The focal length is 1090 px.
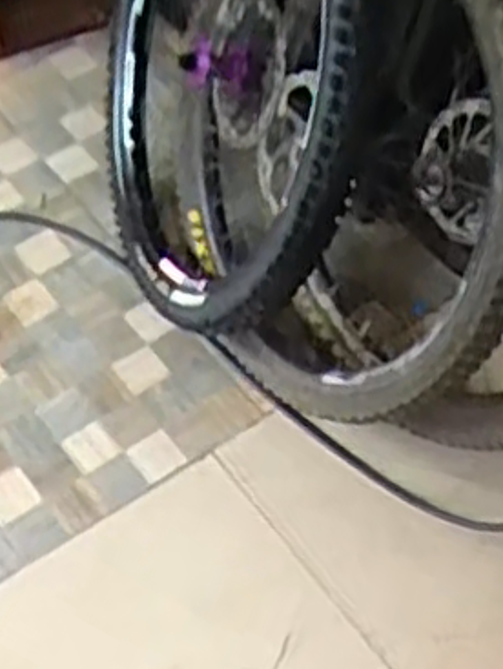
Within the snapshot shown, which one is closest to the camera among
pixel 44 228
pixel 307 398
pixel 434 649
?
pixel 434 649

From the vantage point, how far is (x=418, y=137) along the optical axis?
1391 millimetres

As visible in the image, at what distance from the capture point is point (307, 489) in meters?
1.45

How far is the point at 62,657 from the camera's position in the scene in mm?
1308

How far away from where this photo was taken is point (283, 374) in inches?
59.46

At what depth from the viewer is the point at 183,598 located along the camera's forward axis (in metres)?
1.37

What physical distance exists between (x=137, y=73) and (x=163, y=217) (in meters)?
0.26

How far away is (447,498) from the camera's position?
152.3 cm

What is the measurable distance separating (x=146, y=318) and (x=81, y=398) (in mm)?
172

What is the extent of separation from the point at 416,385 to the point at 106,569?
1.535 ft

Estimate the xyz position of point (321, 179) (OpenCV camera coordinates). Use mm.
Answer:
(75, -166, 1204)

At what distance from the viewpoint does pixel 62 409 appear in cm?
152.7

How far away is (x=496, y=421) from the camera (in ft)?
4.42

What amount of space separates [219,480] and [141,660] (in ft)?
0.89

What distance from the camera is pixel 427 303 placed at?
5.520 feet

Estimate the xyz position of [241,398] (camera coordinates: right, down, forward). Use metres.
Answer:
(-0.014, 0.091, 1.538)

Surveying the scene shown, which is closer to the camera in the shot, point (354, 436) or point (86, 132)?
point (354, 436)

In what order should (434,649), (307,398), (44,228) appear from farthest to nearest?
(44,228) > (307,398) > (434,649)

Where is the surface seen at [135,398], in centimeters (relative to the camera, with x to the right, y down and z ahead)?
(-16.6, 9.2, 155.5)

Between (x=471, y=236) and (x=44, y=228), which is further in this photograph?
(x=44, y=228)

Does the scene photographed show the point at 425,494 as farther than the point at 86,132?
No

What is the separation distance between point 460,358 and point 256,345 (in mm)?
405

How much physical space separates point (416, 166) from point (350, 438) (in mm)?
375
